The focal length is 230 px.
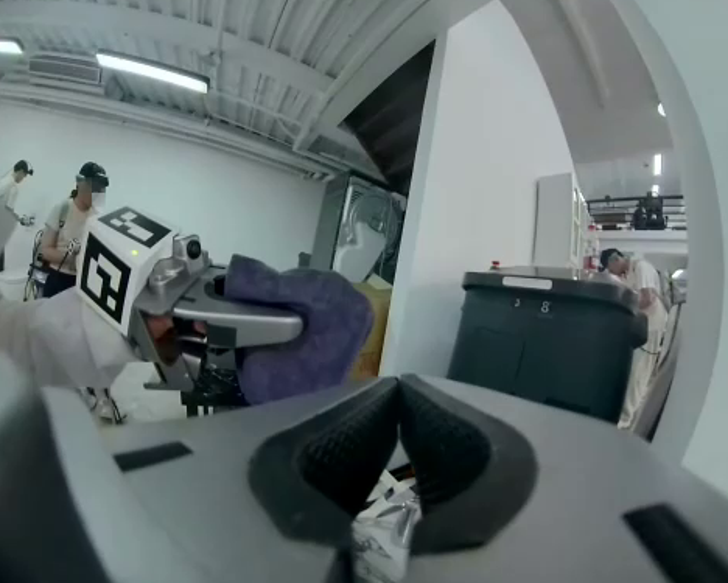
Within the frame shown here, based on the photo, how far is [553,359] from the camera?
0.46m

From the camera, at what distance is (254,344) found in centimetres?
17.7

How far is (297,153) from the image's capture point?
270.0cm

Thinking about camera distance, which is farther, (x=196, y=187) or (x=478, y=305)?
(x=196, y=187)

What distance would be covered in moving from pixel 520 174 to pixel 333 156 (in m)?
2.28

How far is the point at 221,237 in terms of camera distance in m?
2.81

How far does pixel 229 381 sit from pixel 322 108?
214.2 centimetres

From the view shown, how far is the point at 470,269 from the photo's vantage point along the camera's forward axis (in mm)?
963

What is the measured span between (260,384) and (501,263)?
1.24 meters

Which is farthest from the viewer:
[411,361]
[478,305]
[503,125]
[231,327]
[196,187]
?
[196,187]

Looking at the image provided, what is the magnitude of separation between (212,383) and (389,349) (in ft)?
2.08

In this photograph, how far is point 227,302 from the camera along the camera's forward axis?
18.1cm

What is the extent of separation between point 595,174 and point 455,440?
6.33m

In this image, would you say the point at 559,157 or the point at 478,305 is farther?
the point at 559,157

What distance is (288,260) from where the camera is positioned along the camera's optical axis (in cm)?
324.7

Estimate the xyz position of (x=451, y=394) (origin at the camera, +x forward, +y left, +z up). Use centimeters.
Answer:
(8.5, -3.3, -4.1)

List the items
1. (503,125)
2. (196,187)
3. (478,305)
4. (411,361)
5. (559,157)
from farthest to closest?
(196,187), (559,157), (503,125), (411,361), (478,305)

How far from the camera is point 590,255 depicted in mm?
643

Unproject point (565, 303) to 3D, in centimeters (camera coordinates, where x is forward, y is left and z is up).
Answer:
(44.5, -47.9, -4.4)

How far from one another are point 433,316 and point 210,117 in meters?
3.47

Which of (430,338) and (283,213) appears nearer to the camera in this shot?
(430,338)

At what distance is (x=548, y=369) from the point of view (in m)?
0.47

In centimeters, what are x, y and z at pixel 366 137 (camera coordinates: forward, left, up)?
(212.3, 1.5, 158.3)
